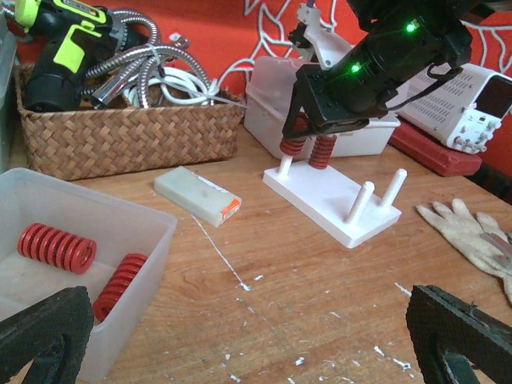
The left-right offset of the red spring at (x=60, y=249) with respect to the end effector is 151 millimeters to the left.
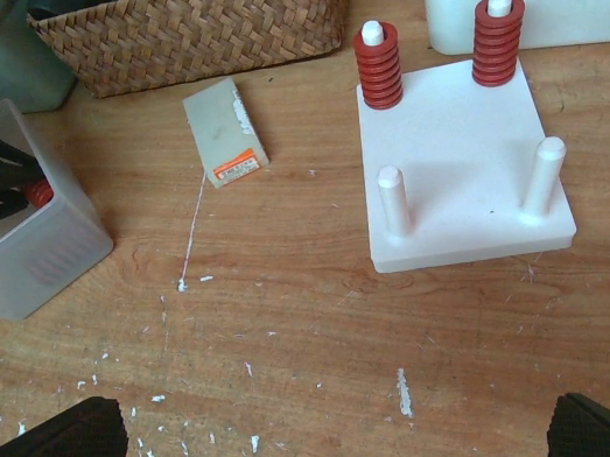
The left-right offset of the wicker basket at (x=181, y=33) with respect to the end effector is 132 millimeters to the left.
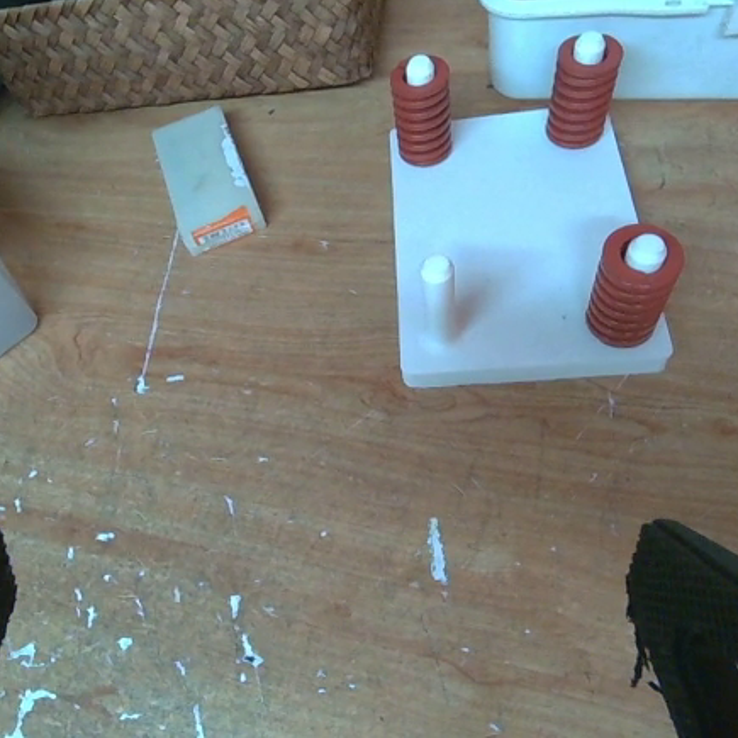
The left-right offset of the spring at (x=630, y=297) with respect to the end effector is 122 millimeters to the right.
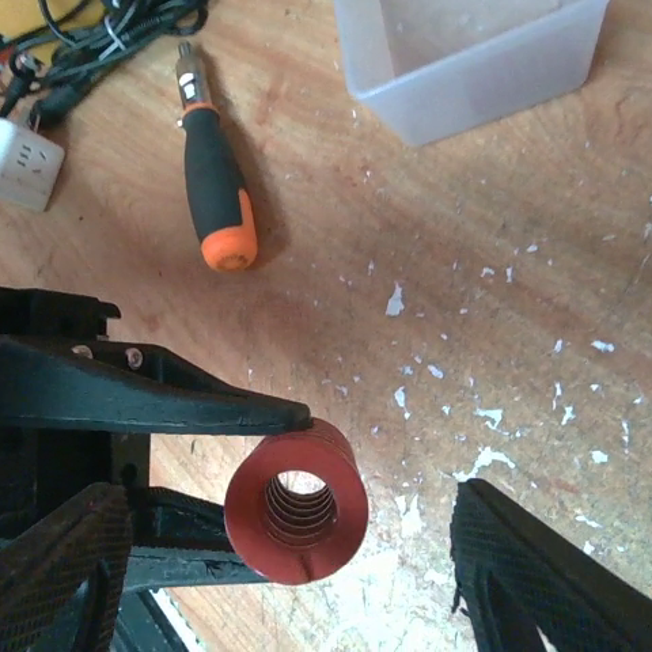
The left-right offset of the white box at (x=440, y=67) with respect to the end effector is 62 millimeters to the right.
